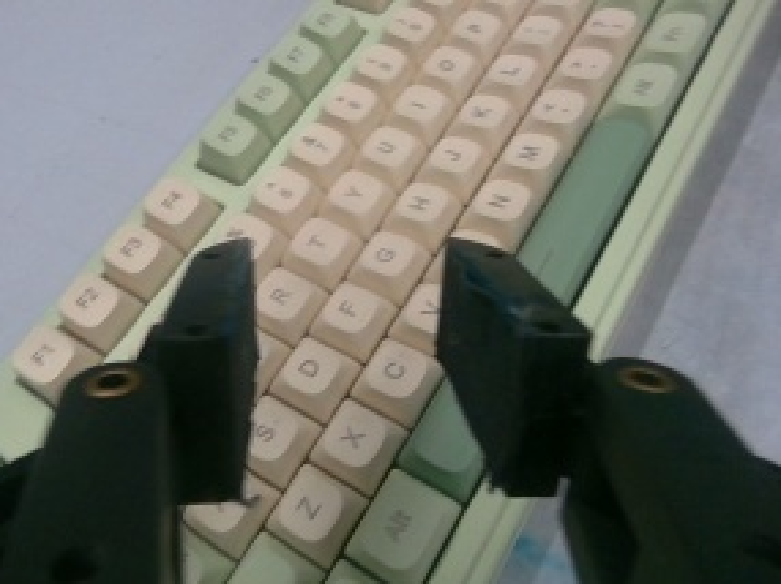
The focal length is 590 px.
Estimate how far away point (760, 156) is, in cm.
18.2
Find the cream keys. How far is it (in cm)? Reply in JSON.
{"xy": [339, 320], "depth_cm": 15.1}
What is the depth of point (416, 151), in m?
0.174
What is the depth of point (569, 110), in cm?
16.8
